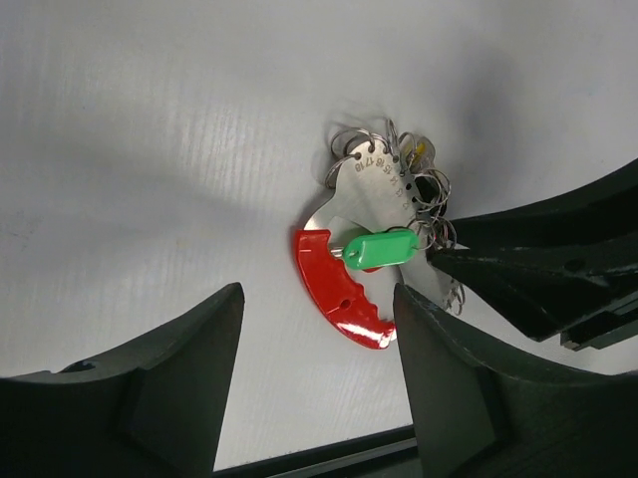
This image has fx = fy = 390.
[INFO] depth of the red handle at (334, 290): 0.224 m
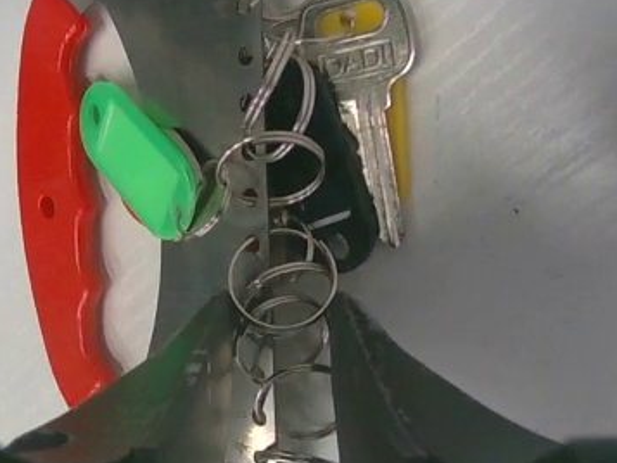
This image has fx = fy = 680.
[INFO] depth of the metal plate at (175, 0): 0.140 m
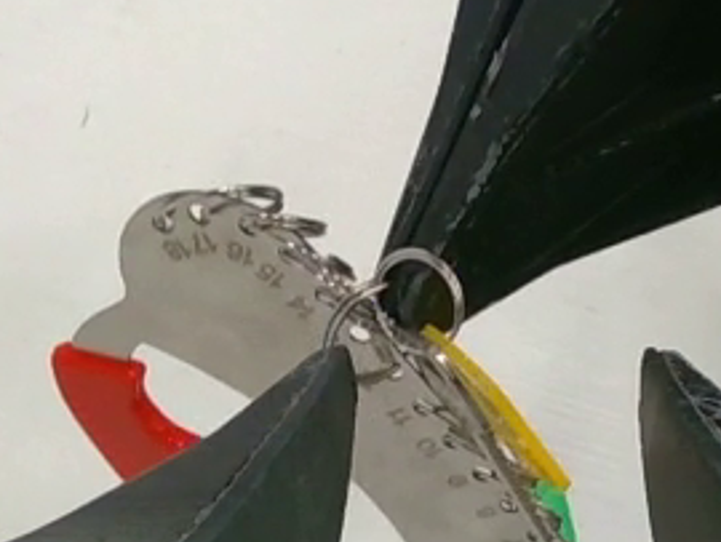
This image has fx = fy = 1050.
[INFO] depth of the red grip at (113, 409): 0.240 m
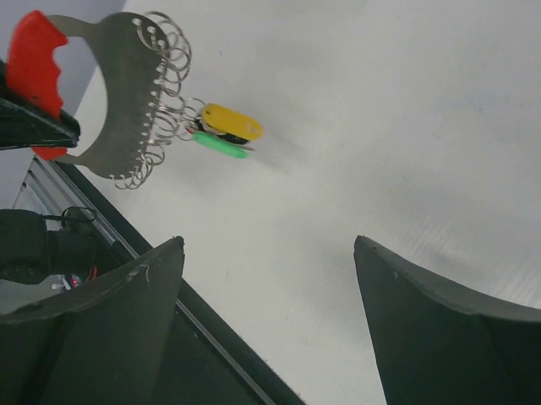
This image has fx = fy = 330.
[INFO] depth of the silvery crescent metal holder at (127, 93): 0.219 m
